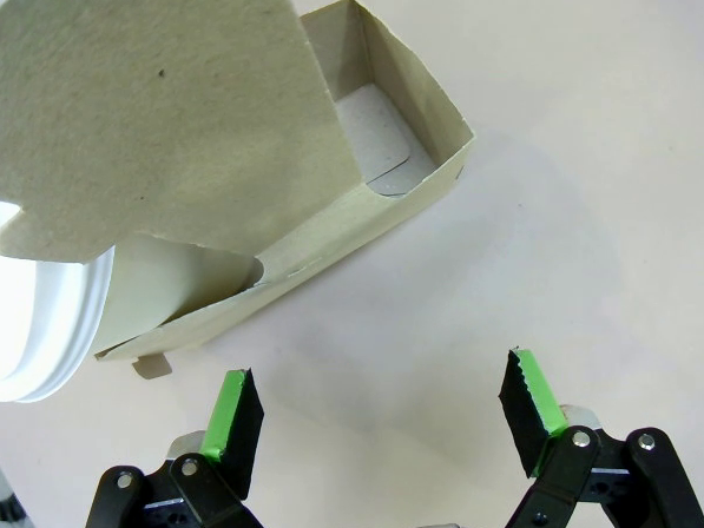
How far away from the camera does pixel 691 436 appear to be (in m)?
0.200

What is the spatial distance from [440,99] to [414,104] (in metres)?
0.039

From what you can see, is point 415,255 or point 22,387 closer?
point 22,387

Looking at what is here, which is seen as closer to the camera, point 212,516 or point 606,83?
point 212,516

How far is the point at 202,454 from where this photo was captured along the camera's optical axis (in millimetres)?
94

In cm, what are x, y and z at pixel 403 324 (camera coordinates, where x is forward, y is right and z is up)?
(23.6, 2.9, -3.4)

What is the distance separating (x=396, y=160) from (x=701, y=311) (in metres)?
0.218

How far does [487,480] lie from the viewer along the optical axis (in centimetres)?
22.1

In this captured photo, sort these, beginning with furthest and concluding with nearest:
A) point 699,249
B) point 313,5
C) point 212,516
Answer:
point 313,5
point 699,249
point 212,516

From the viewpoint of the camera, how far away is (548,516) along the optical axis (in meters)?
0.064

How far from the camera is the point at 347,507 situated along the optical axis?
0.763 feet

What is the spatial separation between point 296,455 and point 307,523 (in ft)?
0.161

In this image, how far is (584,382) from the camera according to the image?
0.217 metres

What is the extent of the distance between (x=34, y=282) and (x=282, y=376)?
18.0 centimetres

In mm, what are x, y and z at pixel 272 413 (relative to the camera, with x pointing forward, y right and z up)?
(243, -47, -89)

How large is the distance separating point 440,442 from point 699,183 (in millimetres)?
237

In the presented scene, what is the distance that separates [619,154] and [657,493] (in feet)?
0.719

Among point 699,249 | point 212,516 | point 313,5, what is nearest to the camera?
point 212,516

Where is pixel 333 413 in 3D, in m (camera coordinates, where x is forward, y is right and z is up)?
(0.238, -0.011, -0.086)

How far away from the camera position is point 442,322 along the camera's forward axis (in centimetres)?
23.2

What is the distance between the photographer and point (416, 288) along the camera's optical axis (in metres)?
0.236

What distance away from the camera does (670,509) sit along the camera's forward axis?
0.194 ft
